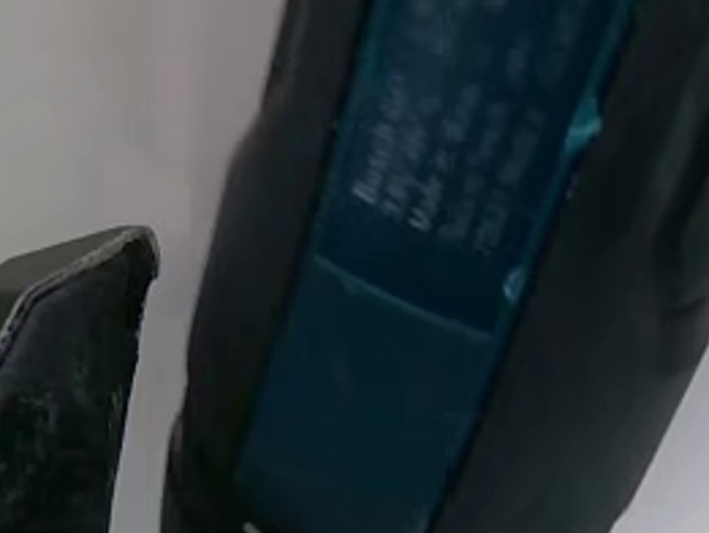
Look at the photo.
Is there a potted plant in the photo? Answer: No, there isn't one.
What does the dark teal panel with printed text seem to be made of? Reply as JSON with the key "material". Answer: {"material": "plastic"}
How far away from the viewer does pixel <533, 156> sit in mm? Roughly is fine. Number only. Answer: 69
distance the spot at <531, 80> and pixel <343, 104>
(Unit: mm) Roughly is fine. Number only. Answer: 14
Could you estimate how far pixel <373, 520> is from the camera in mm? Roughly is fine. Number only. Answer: 86
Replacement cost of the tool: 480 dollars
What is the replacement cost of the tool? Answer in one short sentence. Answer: The replacement cost is 480 dollars.
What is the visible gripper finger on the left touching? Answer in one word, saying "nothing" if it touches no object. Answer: Nothing
